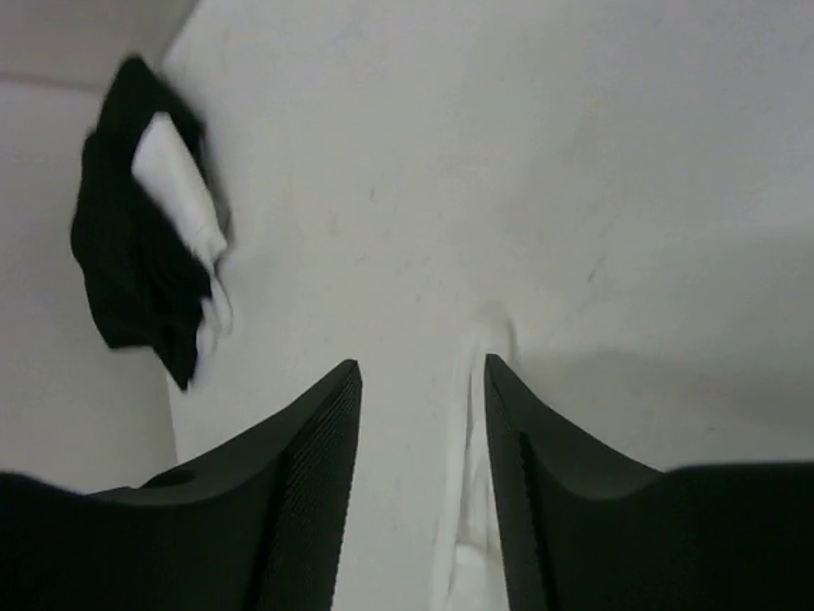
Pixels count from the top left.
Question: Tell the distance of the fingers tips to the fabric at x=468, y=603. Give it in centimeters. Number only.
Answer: 15.9

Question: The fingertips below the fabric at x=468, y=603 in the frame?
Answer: no

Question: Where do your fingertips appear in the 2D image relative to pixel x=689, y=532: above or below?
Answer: above

